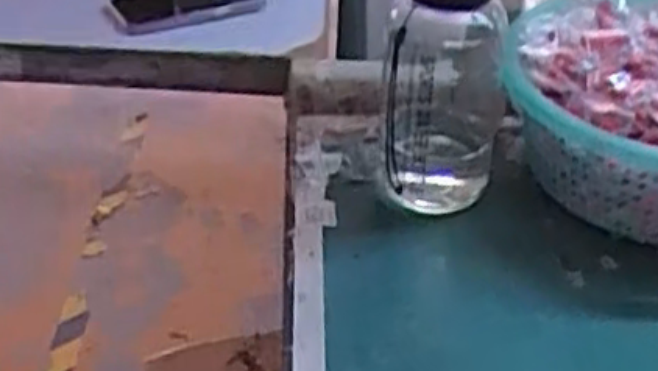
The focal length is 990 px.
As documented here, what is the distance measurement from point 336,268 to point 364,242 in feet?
0.126

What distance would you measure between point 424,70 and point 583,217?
167 millimetres

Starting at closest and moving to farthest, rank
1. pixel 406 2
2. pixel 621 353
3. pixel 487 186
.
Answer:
pixel 621 353 < pixel 406 2 < pixel 487 186

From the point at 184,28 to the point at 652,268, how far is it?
1.755 ft

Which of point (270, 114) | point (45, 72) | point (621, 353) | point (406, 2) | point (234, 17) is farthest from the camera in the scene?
point (270, 114)

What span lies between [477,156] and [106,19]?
1.450ft

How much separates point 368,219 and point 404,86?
0.349 ft

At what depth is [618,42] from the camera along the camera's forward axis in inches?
30.35

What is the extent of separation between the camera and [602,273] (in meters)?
0.705

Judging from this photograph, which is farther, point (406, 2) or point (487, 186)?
point (487, 186)

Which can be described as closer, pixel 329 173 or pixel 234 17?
pixel 329 173

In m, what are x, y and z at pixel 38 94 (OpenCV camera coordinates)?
(-0.583, -0.183, 2.038)

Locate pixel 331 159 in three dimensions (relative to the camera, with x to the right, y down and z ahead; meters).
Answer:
(0.002, -0.021, 0.818)

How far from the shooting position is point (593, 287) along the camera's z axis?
0.691m

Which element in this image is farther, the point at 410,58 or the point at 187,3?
the point at 187,3

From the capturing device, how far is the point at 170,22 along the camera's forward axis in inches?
39.85

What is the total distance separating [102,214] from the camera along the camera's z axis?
198.3 centimetres

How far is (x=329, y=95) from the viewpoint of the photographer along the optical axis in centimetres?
90.5

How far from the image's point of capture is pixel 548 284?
68.5 cm

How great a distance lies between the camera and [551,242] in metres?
0.725

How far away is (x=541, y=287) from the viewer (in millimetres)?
681

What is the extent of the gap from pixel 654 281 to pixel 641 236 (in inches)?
1.64

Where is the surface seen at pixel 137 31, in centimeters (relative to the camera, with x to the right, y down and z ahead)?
(-19.2, -15.5, 102.0)
